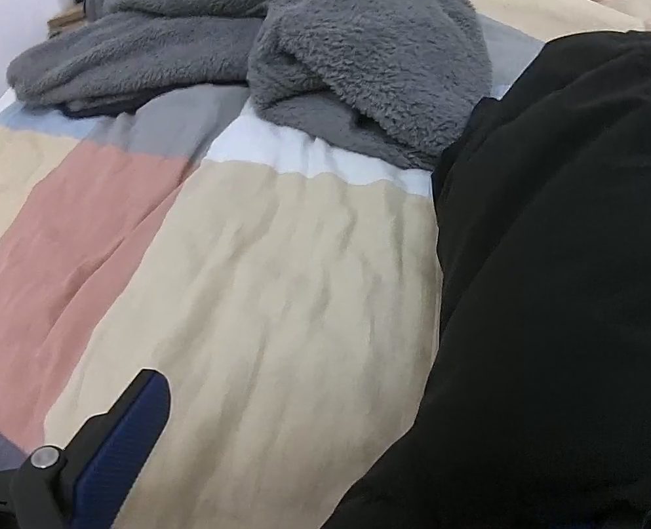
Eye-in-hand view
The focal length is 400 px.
Distance of the surface at (373,60) from camera < 0.2 m?
=> no
How far is the surface at (134,266) from where the picture was taken? (Unit: m)
=> approximately 0.230 m
Looking at this photo, is the surface at (134,90) or the surface at (288,13) farther from where the picture was taken?
=> the surface at (134,90)
What's the camera's distance to the surface at (351,278)? (Unit: m)
=> approximately 0.214 m
I'd like the distance from the camera to the surface at (327,107). (Unit: m)
=> approximately 0.283 m
Please compute the straight-line distance between the surface at (288,13) and the surface at (373,60). (Unit: m)
=> approximately 0.090 m
So how far away from us is the surface at (257,141) in this picture? (Unit: m)
=> approximately 0.296 m
